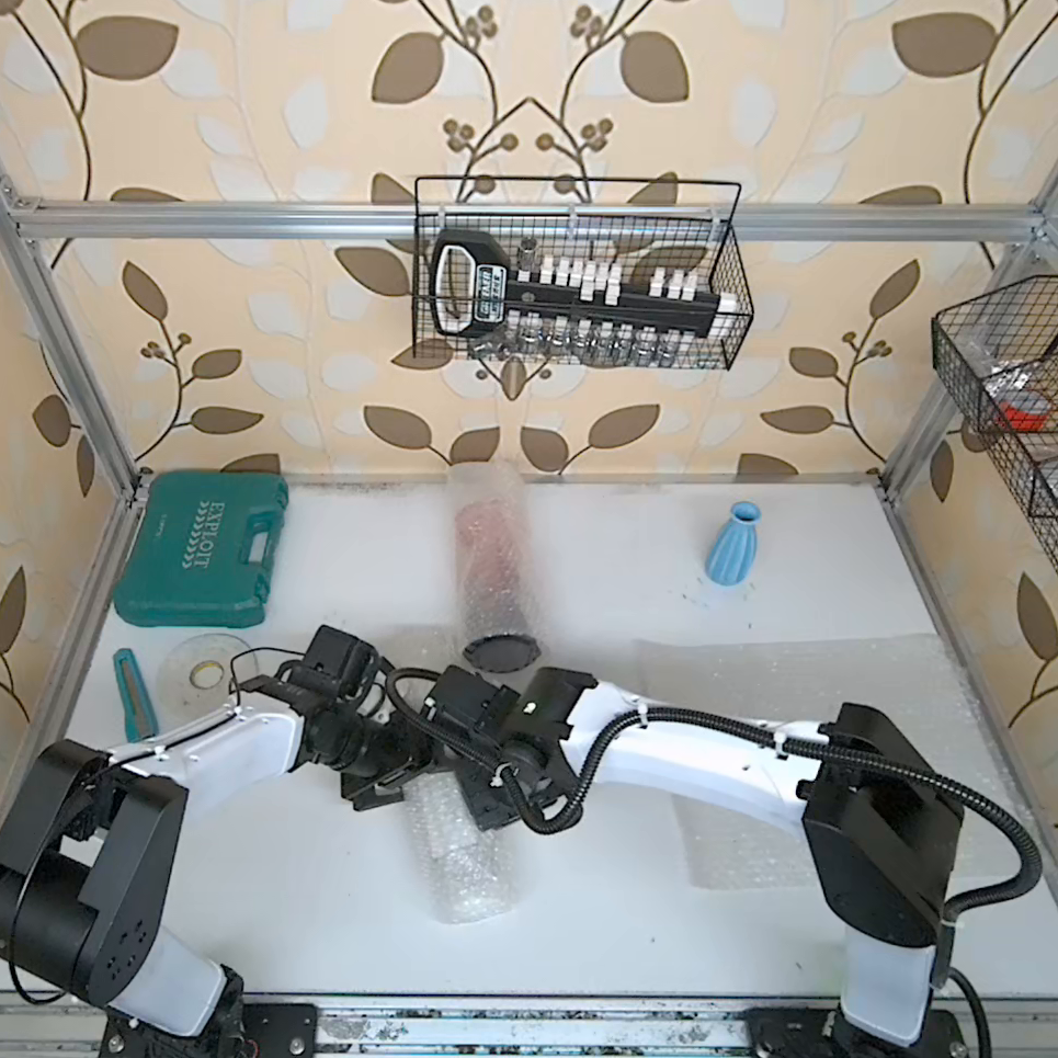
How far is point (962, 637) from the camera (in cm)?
111.2
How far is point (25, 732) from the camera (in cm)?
102.2
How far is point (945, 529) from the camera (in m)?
1.171
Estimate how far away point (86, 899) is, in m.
0.449
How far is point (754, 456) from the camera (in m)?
1.236
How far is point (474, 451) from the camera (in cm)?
123.1
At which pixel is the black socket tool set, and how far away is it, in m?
(558, 306), 0.862 m
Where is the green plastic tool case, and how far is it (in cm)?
(202, 550), 108.0 cm
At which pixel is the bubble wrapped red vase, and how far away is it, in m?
(491, 512), 1.059 m
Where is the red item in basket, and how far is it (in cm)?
(1007, 416), 82.7 cm
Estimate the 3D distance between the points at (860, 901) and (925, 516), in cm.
93.0
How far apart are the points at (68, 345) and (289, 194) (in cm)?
37.3
